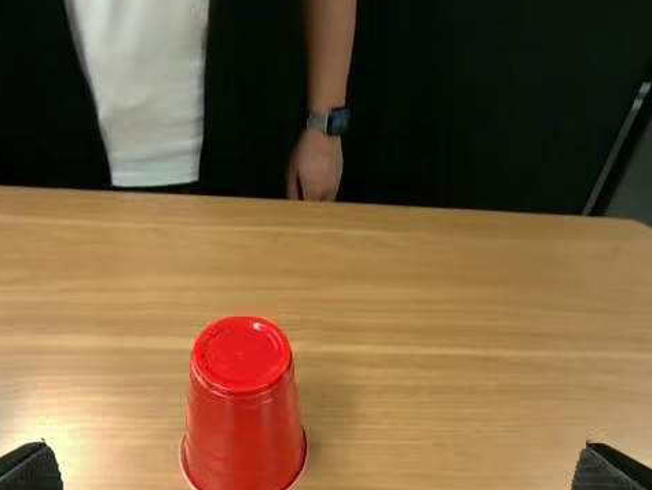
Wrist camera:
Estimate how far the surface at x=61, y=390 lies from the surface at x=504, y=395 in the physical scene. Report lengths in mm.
I'd say 372 millimeters.
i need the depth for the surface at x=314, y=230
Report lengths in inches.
The surface at x=314, y=230 sits about 24.3 inches away.
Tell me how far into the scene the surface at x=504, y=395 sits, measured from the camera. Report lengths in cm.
That's 45.8 centimeters.
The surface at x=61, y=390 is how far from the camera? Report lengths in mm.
421 millimeters from the camera.
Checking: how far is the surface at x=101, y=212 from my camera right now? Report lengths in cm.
Roughly 60.8 centimeters.
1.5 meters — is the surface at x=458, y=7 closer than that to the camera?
yes
